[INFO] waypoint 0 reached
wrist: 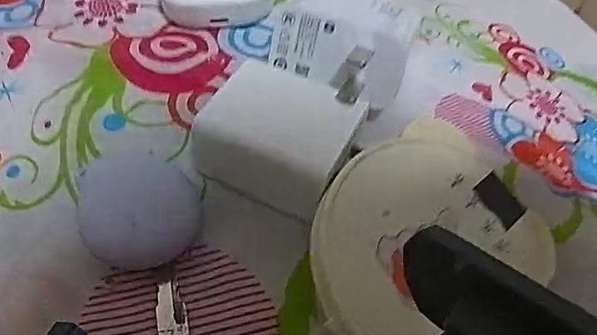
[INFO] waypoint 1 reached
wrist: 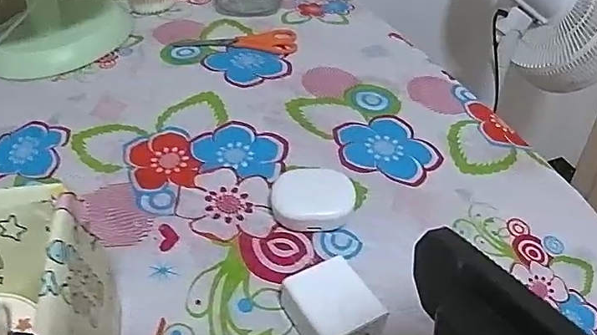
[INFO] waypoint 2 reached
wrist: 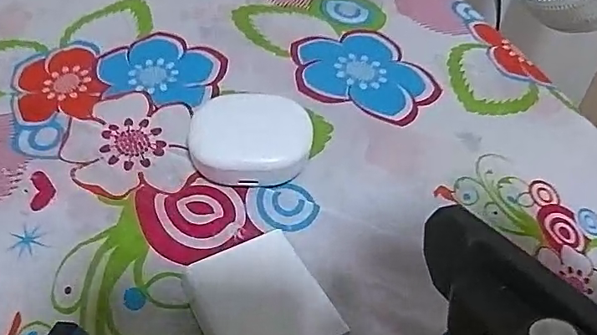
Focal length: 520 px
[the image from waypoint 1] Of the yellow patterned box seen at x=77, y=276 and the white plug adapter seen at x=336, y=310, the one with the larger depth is the white plug adapter.
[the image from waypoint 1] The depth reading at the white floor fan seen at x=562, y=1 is 0.634 metres.
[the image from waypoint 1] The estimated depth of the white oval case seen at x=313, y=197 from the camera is 0.324 metres.
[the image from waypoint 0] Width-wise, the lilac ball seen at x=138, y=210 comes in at 0.038 metres.
